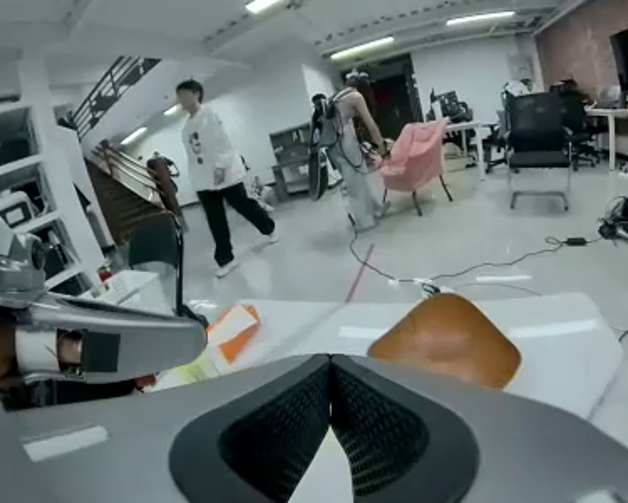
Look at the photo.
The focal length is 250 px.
Tell me the distance from the viewpoint to the spot at pixel (257, 183). Use m. Just the number. 4.06
What's the distance from my viewpoint to the bowl at (447, 341) (m)? Just the number. 0.43
I'd like the distance from the camera to the spot at pixel (437, 49). Use m. Just the number. 3.91
